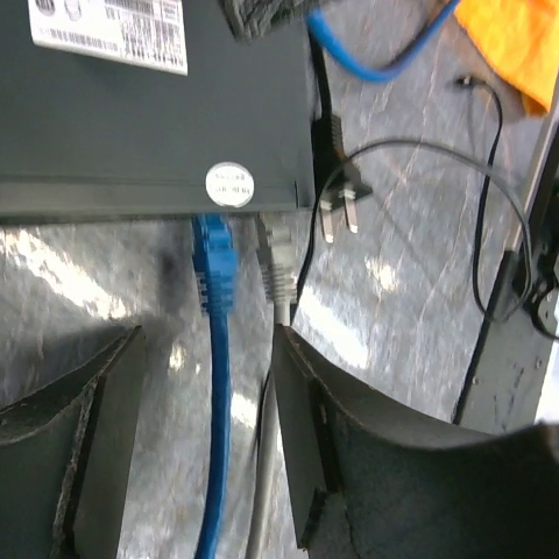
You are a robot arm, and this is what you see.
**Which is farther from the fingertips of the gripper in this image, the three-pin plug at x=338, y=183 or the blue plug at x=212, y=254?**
The three-pin plug.

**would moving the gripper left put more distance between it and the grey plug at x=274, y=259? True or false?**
True.

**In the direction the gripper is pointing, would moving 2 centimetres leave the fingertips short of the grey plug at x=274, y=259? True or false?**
True.

